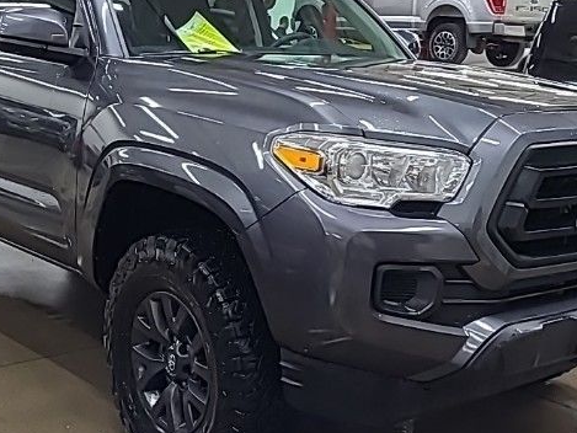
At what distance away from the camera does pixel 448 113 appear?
245 centimetres

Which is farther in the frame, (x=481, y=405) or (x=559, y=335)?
(x=481, y=405)

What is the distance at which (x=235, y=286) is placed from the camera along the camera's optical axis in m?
2.56

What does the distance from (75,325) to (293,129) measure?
2236 millimetres

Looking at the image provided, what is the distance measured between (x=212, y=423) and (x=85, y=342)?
63.9 inches

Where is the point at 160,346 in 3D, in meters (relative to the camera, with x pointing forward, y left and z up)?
(2.83, 0.39, -0.40)

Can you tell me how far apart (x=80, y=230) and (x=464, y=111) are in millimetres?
1314

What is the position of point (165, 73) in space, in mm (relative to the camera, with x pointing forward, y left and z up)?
(2860, 376, 436)

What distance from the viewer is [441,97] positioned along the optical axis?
255 centimetres

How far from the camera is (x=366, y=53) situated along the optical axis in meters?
3.70

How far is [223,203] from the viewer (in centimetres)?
248

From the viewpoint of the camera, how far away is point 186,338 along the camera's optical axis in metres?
2.72

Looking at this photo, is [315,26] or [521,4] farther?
[521,4]

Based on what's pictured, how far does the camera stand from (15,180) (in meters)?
3.40

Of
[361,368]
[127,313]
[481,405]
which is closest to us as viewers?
[361,368]

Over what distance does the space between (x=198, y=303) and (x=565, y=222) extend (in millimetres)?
1009

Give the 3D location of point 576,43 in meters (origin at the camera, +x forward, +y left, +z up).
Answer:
(5.75, -1.72, 1.03)

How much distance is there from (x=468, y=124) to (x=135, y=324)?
1.18 metres

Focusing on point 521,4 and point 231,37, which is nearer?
point 231,37

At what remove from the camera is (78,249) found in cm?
309

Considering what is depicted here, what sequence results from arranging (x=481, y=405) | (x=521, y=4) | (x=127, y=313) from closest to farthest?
(x=127, y=313), (x=481, y=405), (x=521, y=4)

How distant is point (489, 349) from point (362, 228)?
430 millimetres

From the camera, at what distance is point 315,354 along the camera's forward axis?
7.82ft
